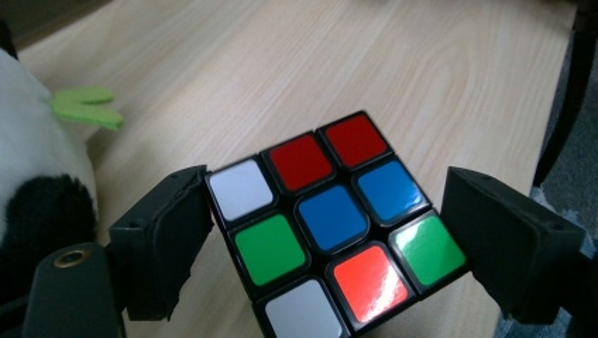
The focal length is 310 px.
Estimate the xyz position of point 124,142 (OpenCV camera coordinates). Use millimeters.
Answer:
(-90, -14, 157)

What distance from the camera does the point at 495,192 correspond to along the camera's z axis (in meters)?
0.07

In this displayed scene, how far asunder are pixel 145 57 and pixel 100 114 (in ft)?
0.34

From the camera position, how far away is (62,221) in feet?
0.25

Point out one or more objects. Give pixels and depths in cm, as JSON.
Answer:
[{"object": "cube", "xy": [332, 226], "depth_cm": 8.3}]

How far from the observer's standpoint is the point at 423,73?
0.608ft

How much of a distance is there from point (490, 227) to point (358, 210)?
1.24 inches

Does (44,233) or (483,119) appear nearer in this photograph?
(44,233)

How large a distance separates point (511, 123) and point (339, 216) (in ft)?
0.47

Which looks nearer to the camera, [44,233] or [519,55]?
[44,233]

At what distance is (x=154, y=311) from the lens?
66 millimetres

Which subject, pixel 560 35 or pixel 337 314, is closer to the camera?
pixel 337 314

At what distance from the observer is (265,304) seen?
2.91 inches

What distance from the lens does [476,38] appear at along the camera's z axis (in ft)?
0.66

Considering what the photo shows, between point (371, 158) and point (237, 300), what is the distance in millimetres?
82

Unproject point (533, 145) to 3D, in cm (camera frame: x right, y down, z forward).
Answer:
(12.6, -1.3, 16.3)

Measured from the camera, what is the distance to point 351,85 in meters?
0.18

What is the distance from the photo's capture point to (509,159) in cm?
15.8
